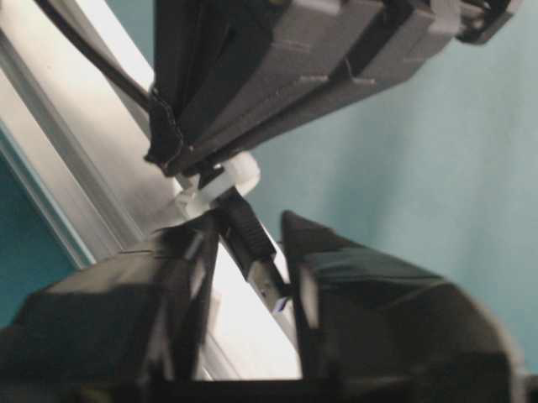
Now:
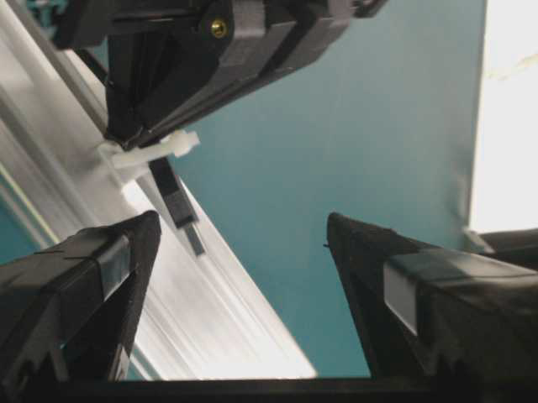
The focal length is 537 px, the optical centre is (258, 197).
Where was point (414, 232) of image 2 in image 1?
out of view
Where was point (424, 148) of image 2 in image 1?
out of view
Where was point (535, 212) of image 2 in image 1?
out of view
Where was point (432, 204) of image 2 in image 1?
out of view
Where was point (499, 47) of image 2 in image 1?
out of view
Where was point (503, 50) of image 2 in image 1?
out of view
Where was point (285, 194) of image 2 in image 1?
out of view
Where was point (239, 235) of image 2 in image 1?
out of view
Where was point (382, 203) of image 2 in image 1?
out of view
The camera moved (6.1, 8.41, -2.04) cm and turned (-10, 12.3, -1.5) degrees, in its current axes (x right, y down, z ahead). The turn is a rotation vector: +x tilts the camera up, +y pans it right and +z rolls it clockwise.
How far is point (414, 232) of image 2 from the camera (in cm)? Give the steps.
In image 1: out of view, so can't triangulate
Depth ≈ 34.7 cm
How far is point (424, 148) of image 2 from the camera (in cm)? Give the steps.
In image 1: out of view, so can't triangulate
Depth ≈ 37.1 cm
